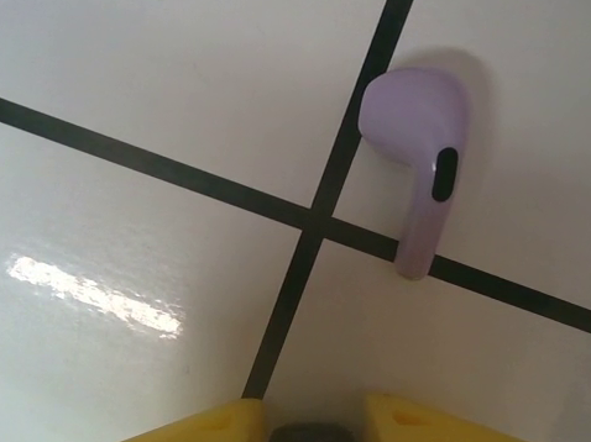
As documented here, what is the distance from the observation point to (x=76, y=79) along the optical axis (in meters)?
0.082

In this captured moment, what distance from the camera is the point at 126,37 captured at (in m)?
0.080

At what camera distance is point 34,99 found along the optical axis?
8.3 centimetres

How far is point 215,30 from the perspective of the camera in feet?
0.259

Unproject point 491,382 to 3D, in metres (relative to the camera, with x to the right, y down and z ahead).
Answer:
(0.036, 0.030, 0.088)

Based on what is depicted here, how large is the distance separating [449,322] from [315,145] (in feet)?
0.129

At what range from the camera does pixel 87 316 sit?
91mm

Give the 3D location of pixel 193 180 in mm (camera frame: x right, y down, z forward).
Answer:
(-17, -7, 84)

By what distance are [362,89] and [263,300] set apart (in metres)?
0.040

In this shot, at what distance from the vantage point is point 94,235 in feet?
0.286

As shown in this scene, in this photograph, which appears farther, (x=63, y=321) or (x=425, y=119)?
(x=63, y=321)

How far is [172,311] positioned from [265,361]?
0.019 metres

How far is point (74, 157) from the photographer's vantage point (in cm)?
8.5

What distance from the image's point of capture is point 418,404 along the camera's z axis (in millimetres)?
90

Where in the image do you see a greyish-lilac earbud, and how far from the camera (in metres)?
(418, 162), 0.070 metres

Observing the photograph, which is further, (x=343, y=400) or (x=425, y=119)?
(x=343, y=400)

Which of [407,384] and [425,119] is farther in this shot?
[407,384]

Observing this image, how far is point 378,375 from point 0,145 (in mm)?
79
